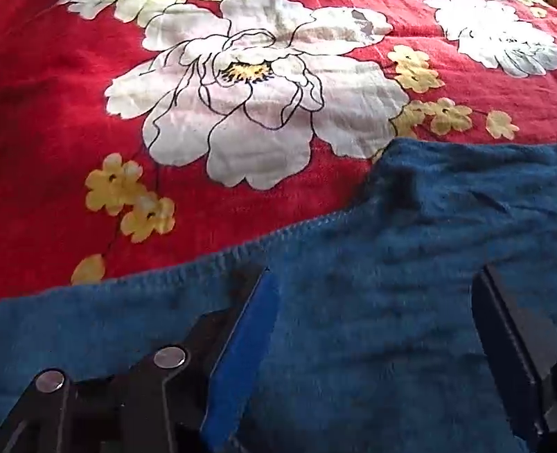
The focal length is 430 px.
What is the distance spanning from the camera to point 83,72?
21.8cm

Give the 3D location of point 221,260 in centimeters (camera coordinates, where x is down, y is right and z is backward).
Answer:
(1.2, -2.1, -15.1)

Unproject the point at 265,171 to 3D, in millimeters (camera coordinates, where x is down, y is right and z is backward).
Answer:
(-24, -6, -187)

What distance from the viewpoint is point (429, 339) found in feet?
0.43

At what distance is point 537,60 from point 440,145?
15.7 cm

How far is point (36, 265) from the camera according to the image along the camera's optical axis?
0.532 feet

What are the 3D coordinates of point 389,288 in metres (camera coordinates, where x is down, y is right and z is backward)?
(0.022, 0.037, -0.142)

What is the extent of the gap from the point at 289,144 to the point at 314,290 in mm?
79

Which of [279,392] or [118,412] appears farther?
[279,392]

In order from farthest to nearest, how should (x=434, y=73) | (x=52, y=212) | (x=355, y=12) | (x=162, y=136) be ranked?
1. (x=355, y=12)
2. (x=434, y=73)
3. (x=162, y=136)
4. (x=52, y=212)

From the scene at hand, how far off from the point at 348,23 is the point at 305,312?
19.6 centimetres

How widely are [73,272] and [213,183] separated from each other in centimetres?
7.2

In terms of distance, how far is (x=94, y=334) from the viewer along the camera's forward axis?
12.6 centimetres

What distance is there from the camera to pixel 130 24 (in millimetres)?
239

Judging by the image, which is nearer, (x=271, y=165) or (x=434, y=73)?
(x=271, y=165)

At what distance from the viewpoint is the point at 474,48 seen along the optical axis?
247 mm

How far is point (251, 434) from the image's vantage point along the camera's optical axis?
0.12 m

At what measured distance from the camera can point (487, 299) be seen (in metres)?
0.10

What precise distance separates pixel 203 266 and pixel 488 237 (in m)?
0.11

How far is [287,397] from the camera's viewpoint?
12.2cm

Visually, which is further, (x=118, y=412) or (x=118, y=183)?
(x=118, y=183)

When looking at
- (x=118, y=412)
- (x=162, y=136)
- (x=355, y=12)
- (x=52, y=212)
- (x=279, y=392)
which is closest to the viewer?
(x=118, y=412)

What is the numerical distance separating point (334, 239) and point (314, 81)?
0.341ft
